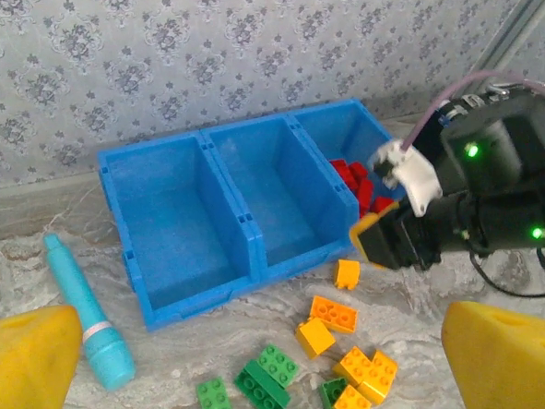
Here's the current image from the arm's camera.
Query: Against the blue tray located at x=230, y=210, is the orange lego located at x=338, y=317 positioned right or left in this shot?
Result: Right
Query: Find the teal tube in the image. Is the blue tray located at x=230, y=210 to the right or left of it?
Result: Right
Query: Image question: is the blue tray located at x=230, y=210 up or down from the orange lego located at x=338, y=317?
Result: Up
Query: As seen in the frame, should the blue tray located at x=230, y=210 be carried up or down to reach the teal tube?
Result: Down
